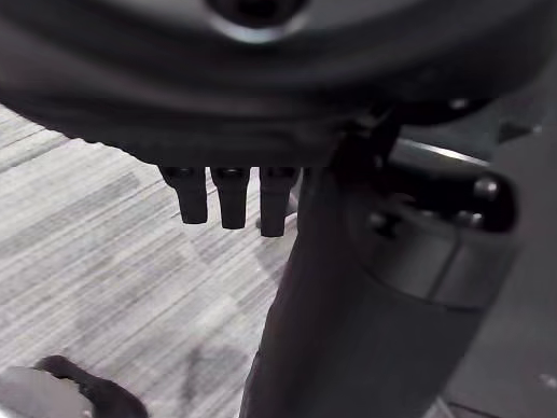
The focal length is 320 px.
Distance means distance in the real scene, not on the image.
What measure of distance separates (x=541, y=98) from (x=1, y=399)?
351mm

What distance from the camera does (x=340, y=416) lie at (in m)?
0.062

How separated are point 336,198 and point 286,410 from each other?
0.048 metres

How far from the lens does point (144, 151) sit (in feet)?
0.219

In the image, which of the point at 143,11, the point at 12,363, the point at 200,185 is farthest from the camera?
the point at 12,363

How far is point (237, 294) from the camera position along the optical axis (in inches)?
22.61

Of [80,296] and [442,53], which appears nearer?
[442,53]

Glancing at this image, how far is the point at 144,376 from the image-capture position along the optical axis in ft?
1.584

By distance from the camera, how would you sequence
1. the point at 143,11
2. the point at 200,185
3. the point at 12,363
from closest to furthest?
the point at 143,11 → the point at 200,185 → the point at 12,363

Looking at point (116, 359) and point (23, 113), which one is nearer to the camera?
point (23, 113)

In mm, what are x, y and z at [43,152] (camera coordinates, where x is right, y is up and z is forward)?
(-394, 95, 527)

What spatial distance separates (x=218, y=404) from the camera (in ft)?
1.675

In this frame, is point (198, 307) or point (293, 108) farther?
point (198, 307)

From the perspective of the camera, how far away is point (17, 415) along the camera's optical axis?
0.225m

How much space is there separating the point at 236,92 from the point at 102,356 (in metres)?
0.554

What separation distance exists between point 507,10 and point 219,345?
1.881 ft

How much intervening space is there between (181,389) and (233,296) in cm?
16.9

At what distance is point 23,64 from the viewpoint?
0.048m

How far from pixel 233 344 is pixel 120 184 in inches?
13.46

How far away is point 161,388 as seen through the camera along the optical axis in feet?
1.595

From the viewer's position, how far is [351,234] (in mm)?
52

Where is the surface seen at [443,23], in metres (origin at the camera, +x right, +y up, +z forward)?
(0.020, 0.023, 0.043)

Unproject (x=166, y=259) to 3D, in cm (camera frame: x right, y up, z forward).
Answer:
(-19.5, -8.7, 54.6)
